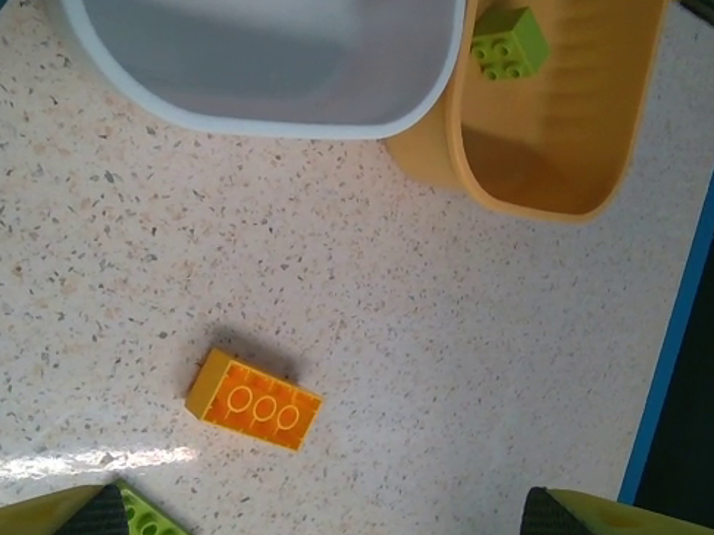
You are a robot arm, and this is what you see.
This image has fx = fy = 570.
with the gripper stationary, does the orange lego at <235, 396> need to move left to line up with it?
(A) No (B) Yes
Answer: (A)
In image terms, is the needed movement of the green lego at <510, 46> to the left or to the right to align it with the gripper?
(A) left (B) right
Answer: (A)
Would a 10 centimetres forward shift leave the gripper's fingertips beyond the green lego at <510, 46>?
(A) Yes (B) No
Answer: (B)
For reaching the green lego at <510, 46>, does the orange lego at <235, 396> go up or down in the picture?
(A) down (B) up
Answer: (B)
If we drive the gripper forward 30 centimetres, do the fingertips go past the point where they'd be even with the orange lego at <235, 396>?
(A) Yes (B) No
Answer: (A)
